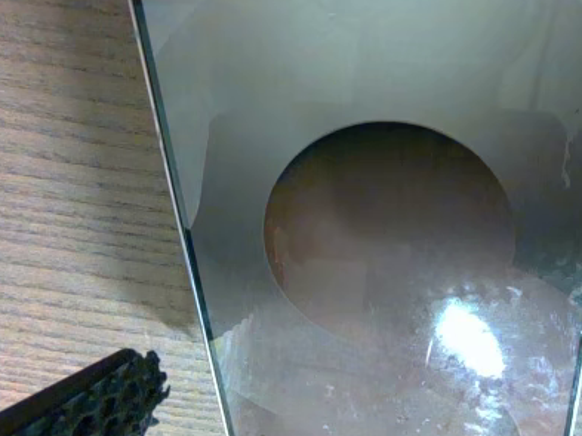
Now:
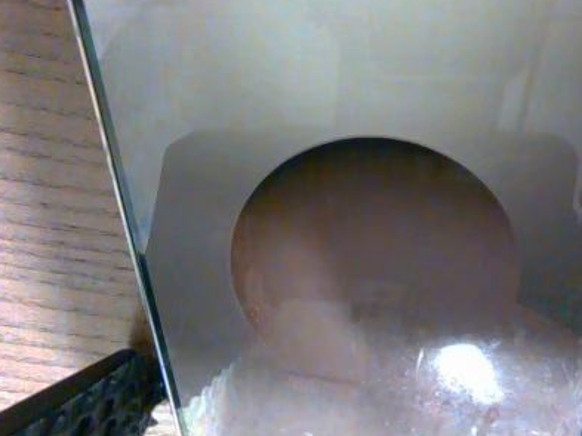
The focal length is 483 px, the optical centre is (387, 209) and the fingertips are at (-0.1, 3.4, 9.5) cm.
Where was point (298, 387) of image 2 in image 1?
[320, 342]
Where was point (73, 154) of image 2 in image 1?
[127, 140]
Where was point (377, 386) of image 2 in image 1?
[391, 342]
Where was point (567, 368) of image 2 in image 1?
[559, 325]
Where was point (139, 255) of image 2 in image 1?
[186, 230]
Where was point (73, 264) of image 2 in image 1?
[124, 237]
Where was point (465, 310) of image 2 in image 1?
[468, 273]
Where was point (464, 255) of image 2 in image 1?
[467, 226]
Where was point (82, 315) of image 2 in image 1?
[130, 283]
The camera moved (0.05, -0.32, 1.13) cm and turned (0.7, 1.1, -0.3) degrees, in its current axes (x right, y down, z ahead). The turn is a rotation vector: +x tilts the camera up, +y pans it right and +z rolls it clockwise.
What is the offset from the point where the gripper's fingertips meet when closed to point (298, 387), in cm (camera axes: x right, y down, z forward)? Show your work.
Match in image 1: (320, 342)
Lens distortion: small
With the camera's turn undone = (320, 342) rotated by (-0.7, -1.1, 0.3) degrees = (310, 348)
Disparity in y = 348 - 387 = -39 px
Pixels from centre = 348 - 209 = 139 px
Depth = (focal length × move down - pixels from centre × move ahead) / disparity = (483 × (-0.32) - 139 × 1.13) / (-39) = (-154.56 - 157.07) / (-39) = -311.63 / (-39) = 8.0 cm
Right of the camera = (x - centre x) × depth / focal length = (298 - 387) × 8.0 / 483 = -1.5 cm
Down from the camera = (y - centre y) × depth / focal length = (387 - 209) × 8.0 / 483 = 2.9 cm
Offset = (right, down, depth) - fingertips = (-1.5, 2.9, 8.0) - (-0.1, 3.4, 9.5) = (-1.4, -0.5, -1.5) cm
Between the fingers? maybe
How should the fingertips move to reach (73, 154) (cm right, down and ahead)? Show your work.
Match in image 1: (127, 140)
Lens distortion: small
With the camera's turn undone = (127, 140) rotated by (-0.7, -1.1, 0.3) degrees = (116, 144)
Disparity in x = 116 - 73 = 43 px
Pixels from centre = 116 - 387 = -271 px
Depth = (focal length × move right - pixels from centre × move ahead) / disparity = (483 × 0.05 - (-271) × 1.13) / 43 = (24.15 - (-306.23)) / 43 = 330.38 / 43 = 7.7 cm
Right of the camera = (x - centre x) × depth / focal length = (73 - 387) × 7.7 / 483 = -5.0 cm
Down from the camera = (y - centre y) × depth / focal length = (154 - 209) × 7.7 / 483 = -0.9 cm
Offset = (right, down, depth) - fingertips = (-5.0, -0.9, 7.7) - (-0.1, 3.4, 9.5) = (-4.9, -4.3, -1.8) cm
Between the fingers? no
